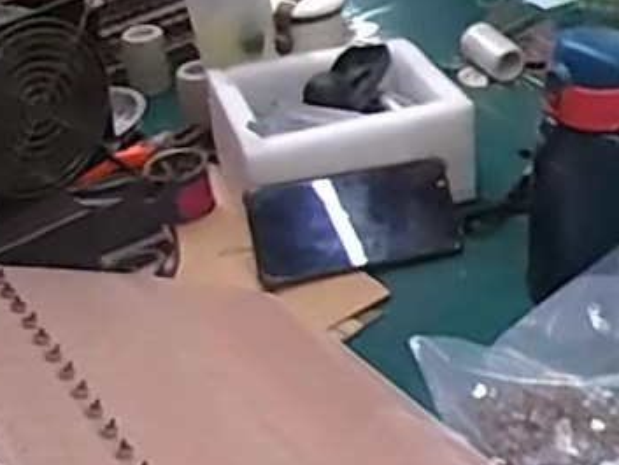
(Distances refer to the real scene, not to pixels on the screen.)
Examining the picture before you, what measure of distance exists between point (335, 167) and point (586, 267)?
0.213 meters

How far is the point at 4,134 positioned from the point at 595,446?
16.06 inches

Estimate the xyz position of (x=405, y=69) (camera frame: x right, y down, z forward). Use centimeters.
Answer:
(8.7, -14.7, 91.9)

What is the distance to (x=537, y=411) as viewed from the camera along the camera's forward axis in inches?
26.02

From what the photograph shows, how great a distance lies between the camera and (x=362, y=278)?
0.782 metres

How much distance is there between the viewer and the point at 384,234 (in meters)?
0.824

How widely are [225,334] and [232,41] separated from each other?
12.99 inches

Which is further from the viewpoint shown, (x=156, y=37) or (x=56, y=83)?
(x=156, y=37)

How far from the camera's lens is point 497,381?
26.99 inches

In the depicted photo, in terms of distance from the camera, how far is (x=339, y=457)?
742 millimetres

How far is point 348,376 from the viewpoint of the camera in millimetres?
755

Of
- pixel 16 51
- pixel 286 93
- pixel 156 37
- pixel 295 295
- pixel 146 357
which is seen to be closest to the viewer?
pixel 16 51

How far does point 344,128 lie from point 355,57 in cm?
13.5

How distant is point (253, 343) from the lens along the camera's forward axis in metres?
0.739

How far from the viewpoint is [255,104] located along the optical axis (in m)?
0.878

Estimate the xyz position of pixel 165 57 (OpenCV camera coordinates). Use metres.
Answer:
(-0.159, -0.194, 1.135)

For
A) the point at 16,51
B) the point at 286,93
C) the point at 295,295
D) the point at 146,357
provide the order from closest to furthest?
the point at 16,51 < the point at 146,357 < the point at 295,295 < the point at 286,93

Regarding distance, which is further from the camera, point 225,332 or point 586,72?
point 225,332

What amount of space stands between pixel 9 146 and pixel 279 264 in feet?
0.780

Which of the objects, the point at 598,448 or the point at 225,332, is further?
the point at 225,332

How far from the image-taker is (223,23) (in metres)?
0.942

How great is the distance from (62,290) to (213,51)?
373mm

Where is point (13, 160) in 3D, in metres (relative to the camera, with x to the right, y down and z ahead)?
(-0.186, -0.045, 0.649)
